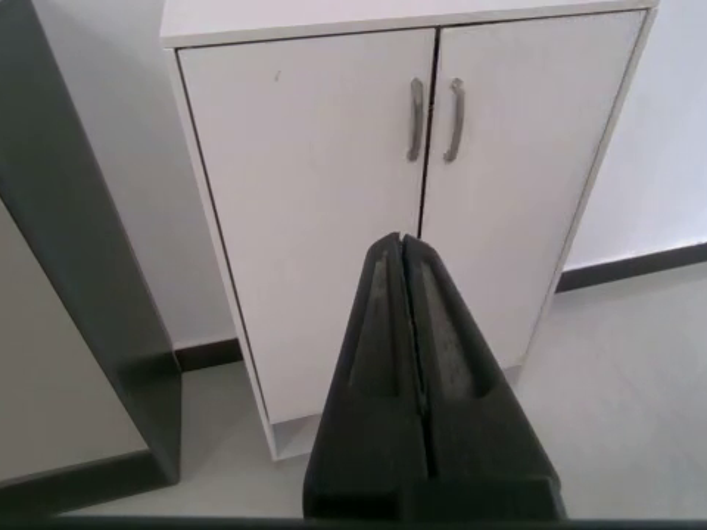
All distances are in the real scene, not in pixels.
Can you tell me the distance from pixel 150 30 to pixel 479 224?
577 mm

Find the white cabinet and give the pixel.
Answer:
[320, 192]

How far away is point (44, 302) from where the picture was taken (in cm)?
62.2

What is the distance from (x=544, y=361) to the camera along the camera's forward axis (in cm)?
116.6

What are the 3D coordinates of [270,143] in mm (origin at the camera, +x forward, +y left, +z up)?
(567, 98, 143)

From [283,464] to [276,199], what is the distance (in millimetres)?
635

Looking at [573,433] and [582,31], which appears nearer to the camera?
[582,31]

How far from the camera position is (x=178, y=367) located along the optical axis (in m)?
1.15

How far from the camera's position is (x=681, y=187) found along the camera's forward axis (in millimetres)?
1245

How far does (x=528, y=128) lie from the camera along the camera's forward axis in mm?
656

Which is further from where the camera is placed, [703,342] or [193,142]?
[703,342]

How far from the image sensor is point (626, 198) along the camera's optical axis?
1220mm

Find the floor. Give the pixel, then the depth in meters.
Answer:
[690, 384], 1.136 meters

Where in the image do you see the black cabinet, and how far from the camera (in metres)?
(55, 234), 0.622 metres

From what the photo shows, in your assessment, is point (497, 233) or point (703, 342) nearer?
point (497, 233)

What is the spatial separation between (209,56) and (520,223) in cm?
52.2

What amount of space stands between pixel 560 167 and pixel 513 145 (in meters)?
0.10

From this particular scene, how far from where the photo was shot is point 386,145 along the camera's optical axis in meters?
0.61

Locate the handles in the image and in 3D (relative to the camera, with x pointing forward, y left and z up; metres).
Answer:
[417,119], at (0.594, -0.080, 0.181)

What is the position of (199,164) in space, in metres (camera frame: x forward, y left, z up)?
(0.553, 0.177, 0.116)

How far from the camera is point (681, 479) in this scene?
38.86 inches
